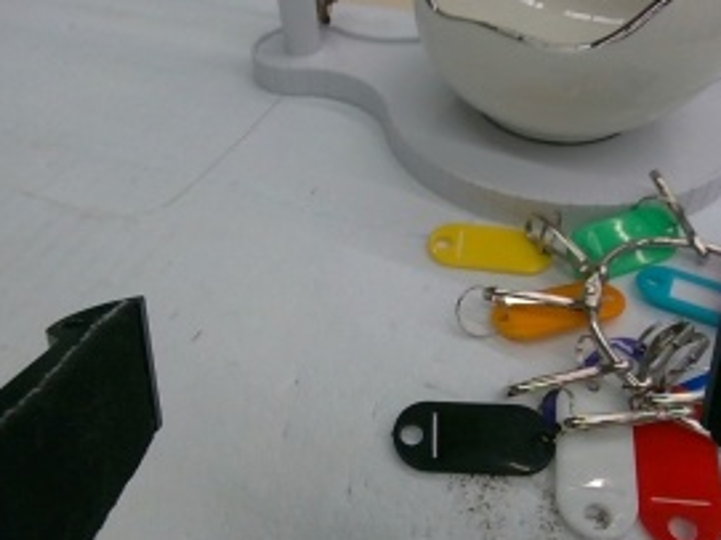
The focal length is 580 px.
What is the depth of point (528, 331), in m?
0.20
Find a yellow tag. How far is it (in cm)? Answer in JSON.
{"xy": [477, 248], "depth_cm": 22.6}
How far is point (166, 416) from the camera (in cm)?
18.6
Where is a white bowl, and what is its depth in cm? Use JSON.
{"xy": [576, 54], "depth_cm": 19.3}
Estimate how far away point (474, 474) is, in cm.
16.8
